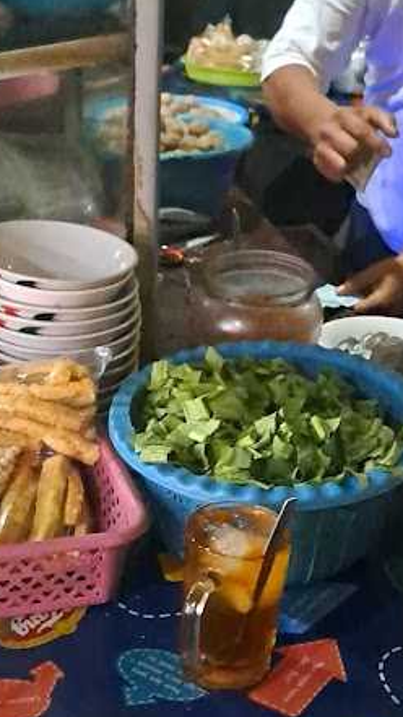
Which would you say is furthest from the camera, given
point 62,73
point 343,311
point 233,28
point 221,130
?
point 233,28

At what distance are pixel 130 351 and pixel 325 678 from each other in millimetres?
579

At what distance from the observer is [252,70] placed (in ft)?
11.8

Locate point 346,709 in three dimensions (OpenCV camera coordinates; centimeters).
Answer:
(15, 37, 106)

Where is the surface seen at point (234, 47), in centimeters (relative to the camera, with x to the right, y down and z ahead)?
(11, -106, 372)

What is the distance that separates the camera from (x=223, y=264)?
1587 mm

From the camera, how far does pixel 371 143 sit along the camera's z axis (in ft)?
7.59

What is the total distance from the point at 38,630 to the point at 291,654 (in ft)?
0.95

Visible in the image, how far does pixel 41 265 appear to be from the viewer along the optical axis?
1.53m

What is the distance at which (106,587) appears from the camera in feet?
3.85

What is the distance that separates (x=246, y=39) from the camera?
149 inches

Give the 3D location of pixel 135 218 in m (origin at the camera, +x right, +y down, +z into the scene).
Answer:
(-0.10, -0.21, 1.57)

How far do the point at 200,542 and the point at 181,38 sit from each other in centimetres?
327

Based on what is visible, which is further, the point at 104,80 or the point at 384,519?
the point at 104,80

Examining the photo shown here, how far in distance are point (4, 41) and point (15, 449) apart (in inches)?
22.6

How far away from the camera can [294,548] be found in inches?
46.8

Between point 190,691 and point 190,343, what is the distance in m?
0.73

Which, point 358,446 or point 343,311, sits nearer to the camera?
point 358,446

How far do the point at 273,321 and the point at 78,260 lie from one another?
11.8 inches

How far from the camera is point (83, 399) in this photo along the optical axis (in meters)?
1.28

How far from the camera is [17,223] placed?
1.54m

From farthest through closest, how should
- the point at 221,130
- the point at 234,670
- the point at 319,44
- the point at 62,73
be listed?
the point at 221,130
the point at 319,44
the point at 62,73
the point at 234,670

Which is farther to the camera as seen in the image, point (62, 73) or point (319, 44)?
point (319, 44)
